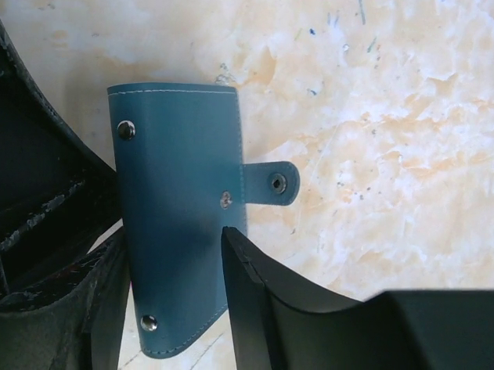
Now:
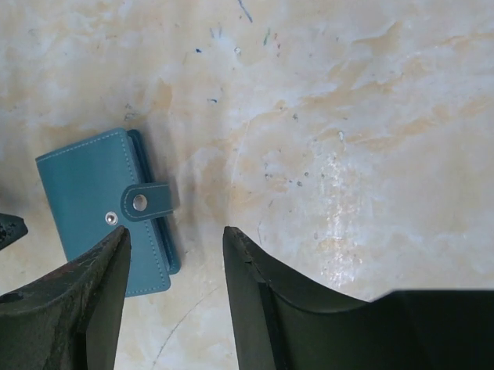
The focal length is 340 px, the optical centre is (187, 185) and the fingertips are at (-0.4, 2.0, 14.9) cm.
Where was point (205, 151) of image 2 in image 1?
[292, 145]
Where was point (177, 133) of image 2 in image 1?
[269, 116]
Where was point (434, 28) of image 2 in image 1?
[472, 88]
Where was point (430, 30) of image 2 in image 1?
[471, 88]
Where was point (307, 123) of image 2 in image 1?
[380, 140]
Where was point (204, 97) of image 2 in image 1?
[305, 85]
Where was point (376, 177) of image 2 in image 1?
[412, 202]
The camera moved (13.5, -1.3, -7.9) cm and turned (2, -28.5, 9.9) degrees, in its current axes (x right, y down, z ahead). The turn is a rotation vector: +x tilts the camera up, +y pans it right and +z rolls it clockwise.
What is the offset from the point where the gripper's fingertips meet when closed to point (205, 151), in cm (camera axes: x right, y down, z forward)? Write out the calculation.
Same point in image 1: (292, 145)
Lens distortion: small
Without the rotation = (292, 145) rotated by (-2, 28.5, -9.9) degrees = (520, 103)
Disparity in x = 520 - 205 = 315 px
Pixels from centre = 520 - 187 = 333 px
Depth = (focal length * move right - pixels from centre * move ahead) / disparity = (340 * 13.5 - 333 * (-7.9)) / 315 = (4590 - (-2630.7)) / 315 = 7220.7 / 315 = 22.9 cm
Right of the camera = (x - centre x) * depth / focal length = (205 - 187) * 22.9 / 340 = 1.2 cm
Down from the camera = (y - centre y) * depth / focal length = (151 - 185) * 22.9 / 340 = -2.3 cm
Offset = (right, down, depth) - fingertips = (1.2, -2.3, 22.9) - (-0.4, 2.0, 14.9) = (1.6, -4.3, 8.0) cm
If I closed now, would that point be between the fingertips? no
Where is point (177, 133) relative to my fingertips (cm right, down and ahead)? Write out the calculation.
Same point in image 1: (269, 116)
Lens distortion: small
Without the rotation = (269, 116) rotated by (-2, 28.5, -9.9) degrees = (472, 76)
Disparity in x = 472 - 177 = 295 px
Pixels from centre = 472 - 187 = 285 px
Depth = (focal length * move right - pixels from centre * move ahead) / disparity = (340 * 13.5 - 285 * (-7.9)) / 295 = (4590 - (-2251.5)) / 295 = 6841.5 / 295 = 23.2 cm
Right of the camera = (x - centre x) * depth / focal length = (177 - 187) * 23.2 / 340 = -0.7 cm
Down from the camera = (y - centre y) * depth / focal length = (133 - 185) * 23.2 / 340 = -3.5 cm
Offset = (right, down, depth) - fingertips = (-0.7, -3.5, 23.2) - (-0.4, 2.0, 14.9) = (-0.3, -5.5, 8.3) cm
If I closed now, would that point be between the fingertips? no
